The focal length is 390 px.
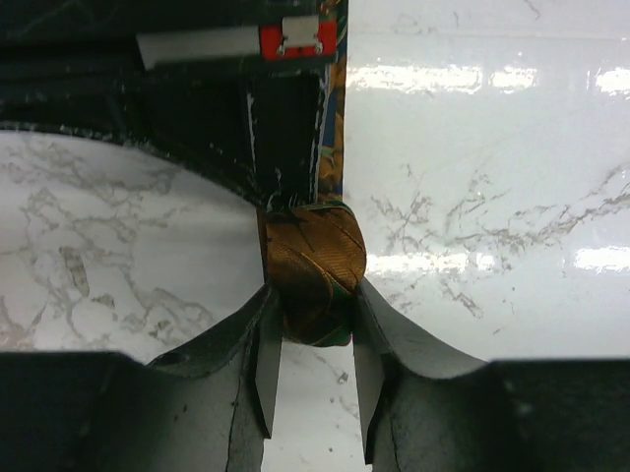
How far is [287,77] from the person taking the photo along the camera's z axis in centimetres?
12.0

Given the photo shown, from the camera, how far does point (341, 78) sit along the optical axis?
175 millimetres

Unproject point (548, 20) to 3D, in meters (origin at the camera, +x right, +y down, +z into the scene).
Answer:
(0.108, -0.103, 0.181)

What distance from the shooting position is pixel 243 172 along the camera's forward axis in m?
0.147

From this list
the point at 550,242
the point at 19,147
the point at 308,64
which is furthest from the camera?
the point at 550,242

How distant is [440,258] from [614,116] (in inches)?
4.39

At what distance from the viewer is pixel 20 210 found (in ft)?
0.607

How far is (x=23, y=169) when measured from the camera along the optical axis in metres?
0.182

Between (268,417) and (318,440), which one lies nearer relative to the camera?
(268,417)

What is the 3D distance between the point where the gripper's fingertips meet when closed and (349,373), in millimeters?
82

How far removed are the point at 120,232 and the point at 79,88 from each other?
10.4 centimetres

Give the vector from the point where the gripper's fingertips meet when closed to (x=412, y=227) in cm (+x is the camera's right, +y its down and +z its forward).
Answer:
(4.8, -2.4, 4.7)

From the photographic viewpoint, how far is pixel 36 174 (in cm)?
18.3

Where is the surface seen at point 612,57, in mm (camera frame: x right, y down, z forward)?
(142, -88, 186)

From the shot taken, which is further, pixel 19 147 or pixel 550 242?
pixel 550 242

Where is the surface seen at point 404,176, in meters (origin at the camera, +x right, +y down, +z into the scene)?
(0.041, -0.030, 0.191)

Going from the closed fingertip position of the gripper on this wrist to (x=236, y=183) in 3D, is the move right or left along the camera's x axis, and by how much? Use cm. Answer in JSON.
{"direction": "left", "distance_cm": 3.1}

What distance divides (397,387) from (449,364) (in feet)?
0.041

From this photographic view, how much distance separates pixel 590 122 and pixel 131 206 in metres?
0.231

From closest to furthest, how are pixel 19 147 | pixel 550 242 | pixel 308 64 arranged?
pixel 308 64, pixel 19 147, pixel 550 242

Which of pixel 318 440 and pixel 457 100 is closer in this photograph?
pixel 457 100

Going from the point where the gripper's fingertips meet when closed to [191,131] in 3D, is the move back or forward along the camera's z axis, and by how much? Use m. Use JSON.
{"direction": "back", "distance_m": 0.020}

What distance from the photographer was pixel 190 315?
0.198m

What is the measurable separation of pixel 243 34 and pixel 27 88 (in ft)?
0.186

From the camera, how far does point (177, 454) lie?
0.049 meters

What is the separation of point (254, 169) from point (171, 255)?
0.076 m

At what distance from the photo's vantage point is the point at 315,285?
13.5 centimetres
